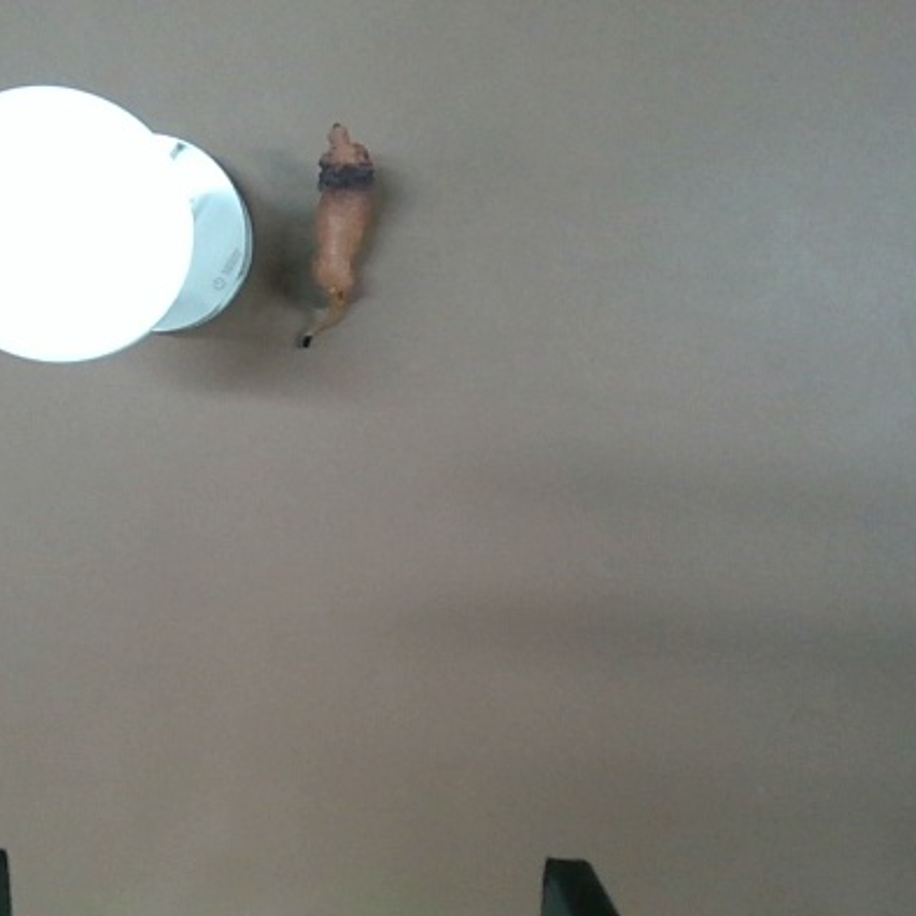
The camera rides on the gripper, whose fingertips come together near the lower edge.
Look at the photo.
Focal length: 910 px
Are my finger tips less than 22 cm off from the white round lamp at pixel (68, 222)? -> No.
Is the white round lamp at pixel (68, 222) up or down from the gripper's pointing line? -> Up.
